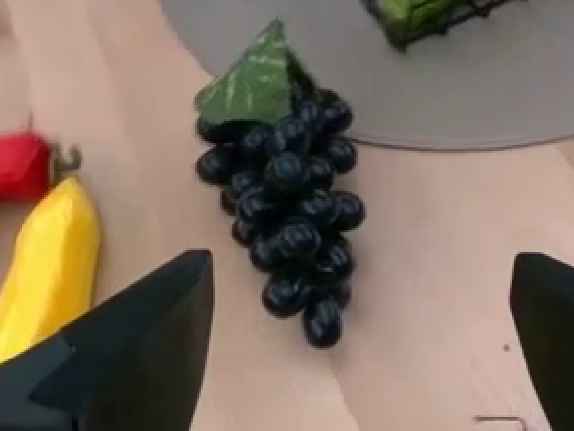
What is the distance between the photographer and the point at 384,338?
0.899 ft

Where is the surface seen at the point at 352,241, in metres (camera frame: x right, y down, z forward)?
(0.030, 0.011, 0.297)

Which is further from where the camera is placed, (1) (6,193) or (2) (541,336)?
(1) (6,193)

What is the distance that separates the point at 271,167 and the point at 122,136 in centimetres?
12.7

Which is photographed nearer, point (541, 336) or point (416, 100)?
point (541, 336)

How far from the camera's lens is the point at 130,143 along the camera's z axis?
34.3 cm

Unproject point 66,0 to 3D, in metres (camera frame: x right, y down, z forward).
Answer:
(-0.140, -0.137, 0.406)

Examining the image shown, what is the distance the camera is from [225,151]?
285mm

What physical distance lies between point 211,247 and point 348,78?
0.12 m

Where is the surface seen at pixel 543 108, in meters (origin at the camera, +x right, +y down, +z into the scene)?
(0.126, -0.053, 0.311)

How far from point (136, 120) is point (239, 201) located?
0.12 metres

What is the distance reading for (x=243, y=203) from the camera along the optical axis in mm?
263

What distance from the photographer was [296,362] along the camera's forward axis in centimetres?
27.5

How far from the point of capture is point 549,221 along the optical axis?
0.939ft

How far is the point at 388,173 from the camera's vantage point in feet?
1.02

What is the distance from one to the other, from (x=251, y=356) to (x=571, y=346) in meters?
0.20

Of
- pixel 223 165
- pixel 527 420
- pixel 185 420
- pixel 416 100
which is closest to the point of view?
pixel 185 420

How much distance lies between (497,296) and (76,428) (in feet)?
0.80

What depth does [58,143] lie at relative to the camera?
0.33 metres

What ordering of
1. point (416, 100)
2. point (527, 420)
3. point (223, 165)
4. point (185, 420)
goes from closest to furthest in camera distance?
point (185, 420), point (527, 420), point (223, 165), point (416, 100)

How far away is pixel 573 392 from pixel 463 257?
20.1cm

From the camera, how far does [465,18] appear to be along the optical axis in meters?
0.34

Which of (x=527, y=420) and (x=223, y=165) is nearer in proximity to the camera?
(x=527, y=420)
